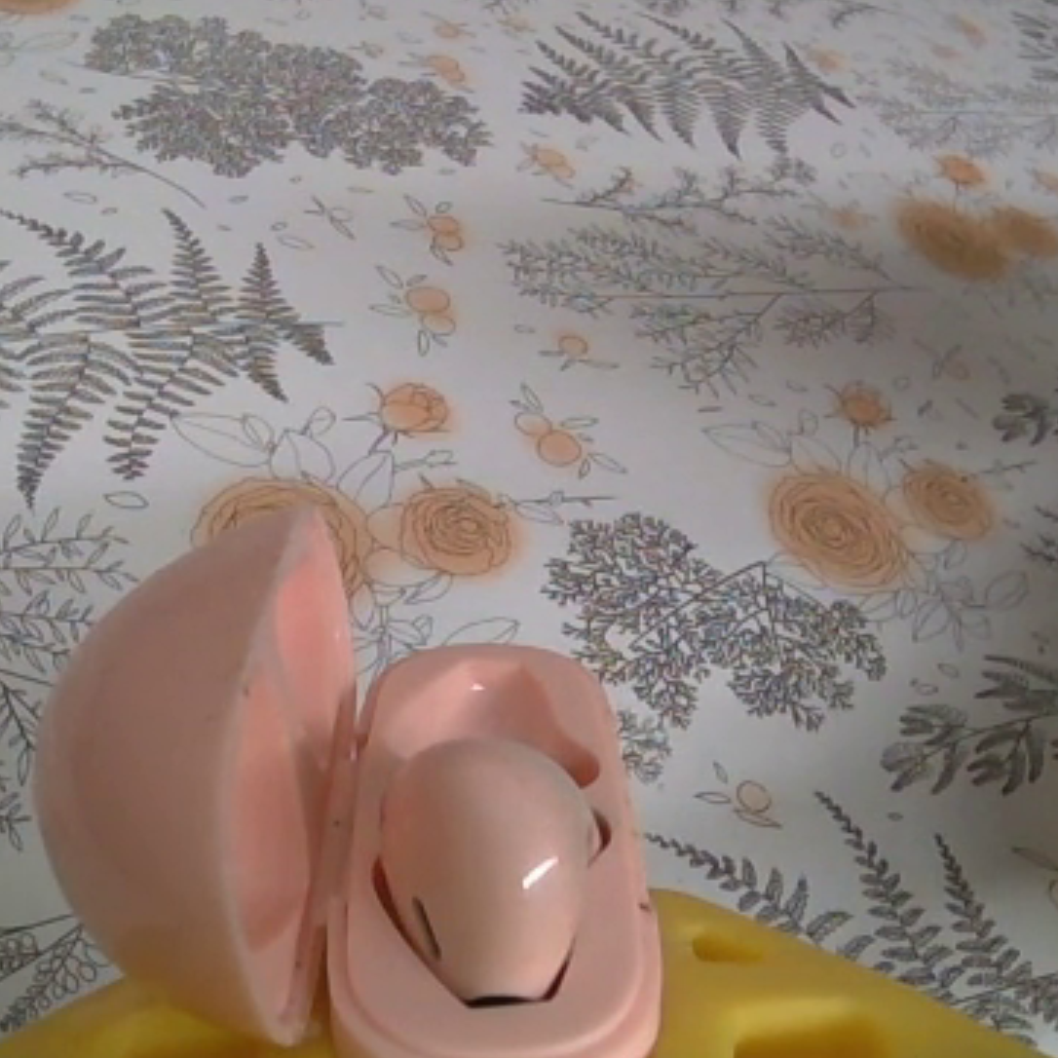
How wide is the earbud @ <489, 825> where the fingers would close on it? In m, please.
0.012 metres
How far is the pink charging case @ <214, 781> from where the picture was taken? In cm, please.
6.1 centimetres
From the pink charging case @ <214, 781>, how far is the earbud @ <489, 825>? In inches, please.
0.6 inches
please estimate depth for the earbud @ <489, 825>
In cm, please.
6.5 centimetres
